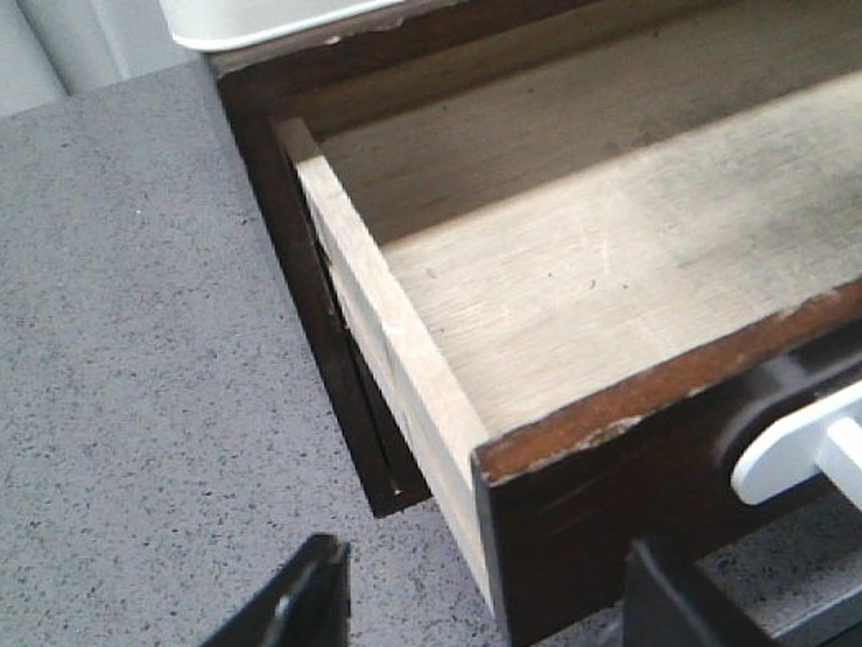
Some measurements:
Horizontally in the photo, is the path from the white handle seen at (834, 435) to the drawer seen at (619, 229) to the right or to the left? Left.
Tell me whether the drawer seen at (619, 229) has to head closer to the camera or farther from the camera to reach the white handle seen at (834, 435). Closer.
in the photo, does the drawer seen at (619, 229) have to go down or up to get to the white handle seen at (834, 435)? Down.
